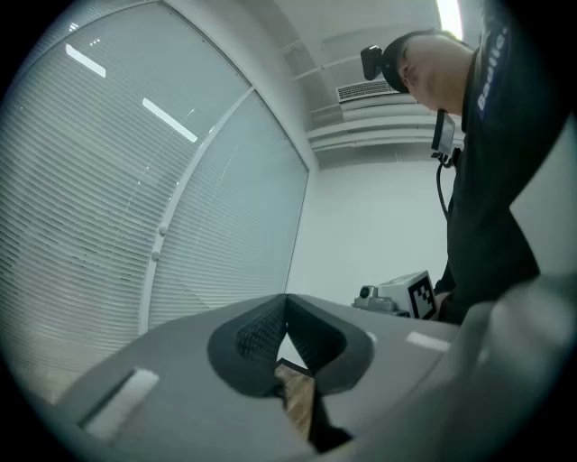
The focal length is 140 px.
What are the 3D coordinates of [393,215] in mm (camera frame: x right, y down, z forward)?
(950, -133, 1049)

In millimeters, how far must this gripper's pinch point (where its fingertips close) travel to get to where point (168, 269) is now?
583

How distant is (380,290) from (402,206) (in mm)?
1321

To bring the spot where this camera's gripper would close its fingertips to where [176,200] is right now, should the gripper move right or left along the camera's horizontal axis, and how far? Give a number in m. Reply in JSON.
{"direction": "left", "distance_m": 0.448}

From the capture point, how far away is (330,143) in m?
1.351

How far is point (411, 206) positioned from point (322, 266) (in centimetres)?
101.7

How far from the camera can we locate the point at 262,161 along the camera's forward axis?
0.843 meters

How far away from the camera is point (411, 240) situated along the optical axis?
907mm

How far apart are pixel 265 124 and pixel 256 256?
93.7 centimetres

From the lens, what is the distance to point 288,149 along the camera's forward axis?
109.4 centimetres

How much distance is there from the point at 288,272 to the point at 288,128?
1253mm

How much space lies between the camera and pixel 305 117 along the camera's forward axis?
1302 millimetres

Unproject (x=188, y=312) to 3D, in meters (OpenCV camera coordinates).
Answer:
(-0.441, 0.368, 0.469)

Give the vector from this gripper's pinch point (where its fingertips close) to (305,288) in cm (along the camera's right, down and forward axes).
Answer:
(13.3, 43.8, 97.7)

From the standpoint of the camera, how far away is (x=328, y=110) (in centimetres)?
132.4

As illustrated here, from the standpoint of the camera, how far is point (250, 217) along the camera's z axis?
0.779 meters

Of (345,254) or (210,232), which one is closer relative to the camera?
(210,232)

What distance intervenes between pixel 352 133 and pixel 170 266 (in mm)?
1854

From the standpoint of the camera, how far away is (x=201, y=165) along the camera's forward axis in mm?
520

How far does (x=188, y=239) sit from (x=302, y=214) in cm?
96.9

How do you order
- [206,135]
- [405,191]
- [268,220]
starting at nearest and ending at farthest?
[206,135] < [268,220] < [405,191]

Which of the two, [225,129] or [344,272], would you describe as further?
[344,272]

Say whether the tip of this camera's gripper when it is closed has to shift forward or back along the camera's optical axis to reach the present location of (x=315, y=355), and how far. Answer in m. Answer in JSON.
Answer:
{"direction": "back", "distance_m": 0.044}

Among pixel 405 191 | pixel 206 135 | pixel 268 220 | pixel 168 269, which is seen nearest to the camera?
pixel 168 269

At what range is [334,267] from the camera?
3.531 ft

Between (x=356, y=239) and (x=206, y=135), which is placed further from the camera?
(x=356, y=239)

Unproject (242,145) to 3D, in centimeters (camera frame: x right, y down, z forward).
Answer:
(-27.0, -49.1, 69.6)
